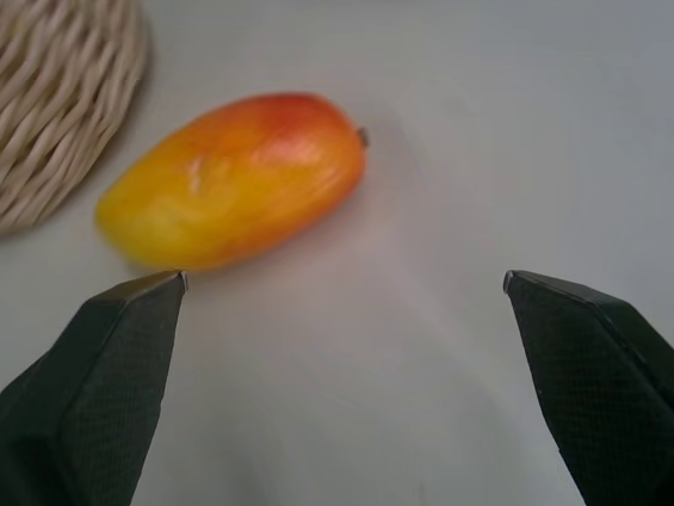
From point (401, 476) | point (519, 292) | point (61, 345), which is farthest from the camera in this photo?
point (401, 476)

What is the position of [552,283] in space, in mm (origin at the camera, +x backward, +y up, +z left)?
(-90, -6, -41)

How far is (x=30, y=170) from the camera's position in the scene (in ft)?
0.672

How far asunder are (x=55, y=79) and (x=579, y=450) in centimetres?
23.0

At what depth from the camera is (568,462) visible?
0.261ft

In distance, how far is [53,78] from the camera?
0.649ft

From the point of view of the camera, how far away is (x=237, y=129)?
6.50 inches

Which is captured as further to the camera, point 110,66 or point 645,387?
point 110,66

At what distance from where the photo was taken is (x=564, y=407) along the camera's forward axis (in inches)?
3.18

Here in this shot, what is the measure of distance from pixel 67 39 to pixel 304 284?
15.0 centimetres

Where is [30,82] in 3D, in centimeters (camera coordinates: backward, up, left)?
(-19.1, 7.2, 12.9)

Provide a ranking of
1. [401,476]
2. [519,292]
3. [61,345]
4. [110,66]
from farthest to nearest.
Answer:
1. [110,66]
2. [401,476]
3. [519,292]
4. [61,345]

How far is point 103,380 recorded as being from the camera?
62mm

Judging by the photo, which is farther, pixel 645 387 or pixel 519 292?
pixel 519 292

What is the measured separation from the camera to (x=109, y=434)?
2.53 inches

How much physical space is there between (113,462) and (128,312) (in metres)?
0.022

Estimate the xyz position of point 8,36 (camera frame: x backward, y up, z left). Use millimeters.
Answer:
(-181, 87, 131)

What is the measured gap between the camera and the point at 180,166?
16.4 centimetres

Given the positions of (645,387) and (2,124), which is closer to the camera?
(645,387)

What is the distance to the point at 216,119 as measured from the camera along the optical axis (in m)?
0.172

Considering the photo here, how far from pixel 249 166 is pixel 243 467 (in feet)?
0.352

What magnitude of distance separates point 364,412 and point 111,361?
0.121 m

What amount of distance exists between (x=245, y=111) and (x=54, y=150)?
103 millimetres
